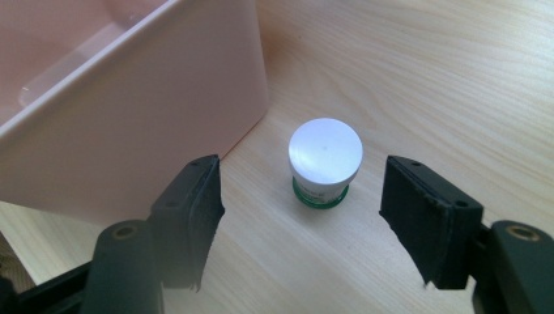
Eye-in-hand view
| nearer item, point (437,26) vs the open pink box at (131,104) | the open pink box at (131,104) |
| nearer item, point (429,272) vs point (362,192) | point (429,272) |
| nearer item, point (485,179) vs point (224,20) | point (224,20) |
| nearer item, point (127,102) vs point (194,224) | point (194,224) |
